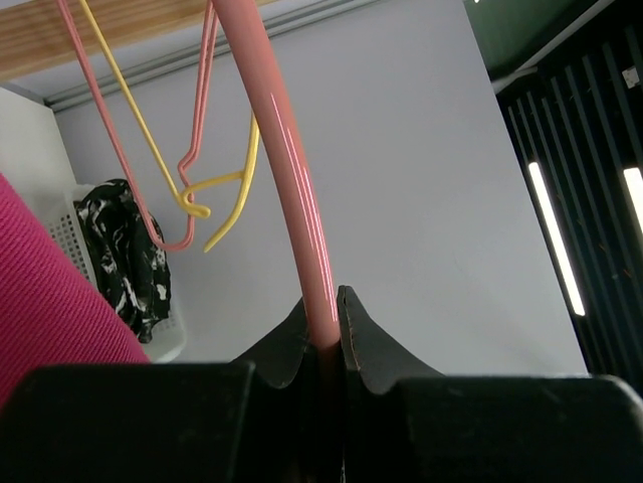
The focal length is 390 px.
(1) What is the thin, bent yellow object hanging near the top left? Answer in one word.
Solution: Hanger
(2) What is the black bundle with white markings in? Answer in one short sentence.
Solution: It is in a white basket.
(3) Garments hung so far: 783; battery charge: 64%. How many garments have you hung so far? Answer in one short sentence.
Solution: I have hung 783 garments so far.
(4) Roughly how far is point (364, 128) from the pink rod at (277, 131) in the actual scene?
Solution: Roughly 0.804 meters.
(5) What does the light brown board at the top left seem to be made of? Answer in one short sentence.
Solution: It seems to be made of wood.
